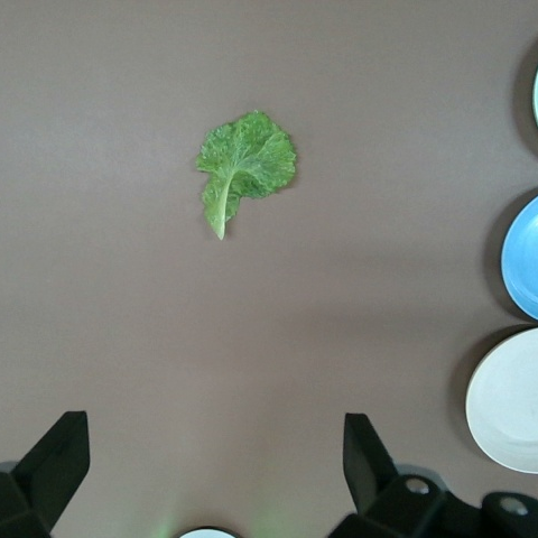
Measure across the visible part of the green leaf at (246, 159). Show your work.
Physical span ≈ 13.9 cm
Opposite edges: (202, 196), (282, 129)
Apparent span = sqrt((282 - 202)^2 + (196 - 129)^2) = 104 px
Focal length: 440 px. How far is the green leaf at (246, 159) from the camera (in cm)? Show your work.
Distance = focal length * physical span / apparent span = 440 * 13.9 / 104 = 58.8 cm
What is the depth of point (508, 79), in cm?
56.3
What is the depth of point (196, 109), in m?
0.584
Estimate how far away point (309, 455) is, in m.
0.669
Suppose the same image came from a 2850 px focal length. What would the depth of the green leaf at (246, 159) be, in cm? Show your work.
Distance = focal length * physical span / apparent span = 2850 * 13.9 / 104 = 380.9 cm
